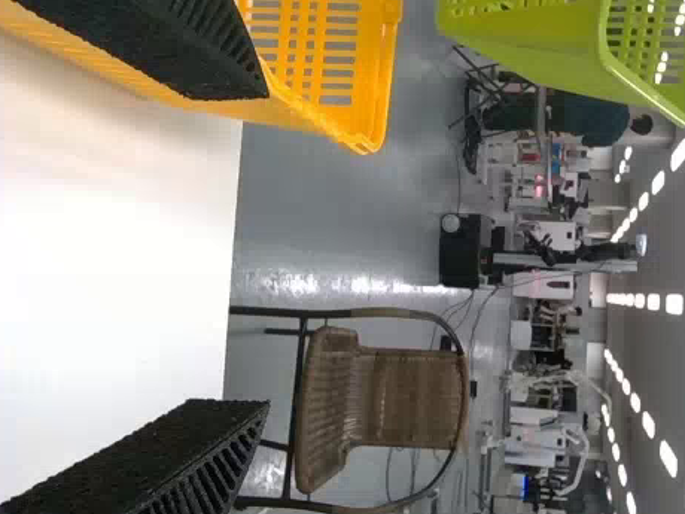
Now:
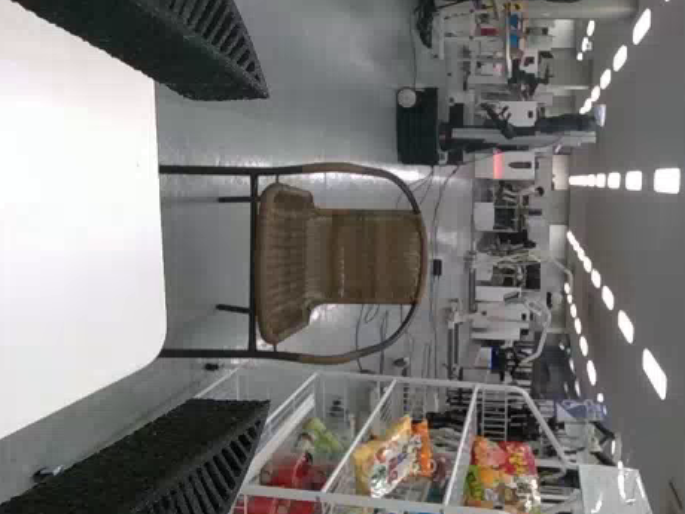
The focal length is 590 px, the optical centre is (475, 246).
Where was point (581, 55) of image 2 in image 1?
[619, 177]
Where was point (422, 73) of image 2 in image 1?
[465, 197]
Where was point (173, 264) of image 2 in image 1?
hidden
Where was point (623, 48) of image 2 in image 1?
[660, 173]
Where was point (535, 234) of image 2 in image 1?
[572, 353]
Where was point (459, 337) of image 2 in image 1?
[491, 462]
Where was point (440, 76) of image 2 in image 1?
[482, 199]
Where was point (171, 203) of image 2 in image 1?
hidden
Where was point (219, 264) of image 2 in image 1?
[259, 395]
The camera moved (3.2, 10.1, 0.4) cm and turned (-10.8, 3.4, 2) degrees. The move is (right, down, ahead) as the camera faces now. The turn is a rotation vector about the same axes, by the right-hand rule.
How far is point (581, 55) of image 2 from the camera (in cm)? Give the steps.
Same point in image 1: (619, 177)
Lens distortion: small
Corrected for the turn = (619, 177) rotated by (10.8, -3.4, -2) degrees = (583, 57)
Parallax in x = 583 - 581 = 2 px, too small to triangulate
Estimated depth ~ 871.6 cm
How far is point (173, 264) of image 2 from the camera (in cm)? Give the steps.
Same point in image 1: hidden, so can't triangulate
Estimated depth ~ 178.9 cm
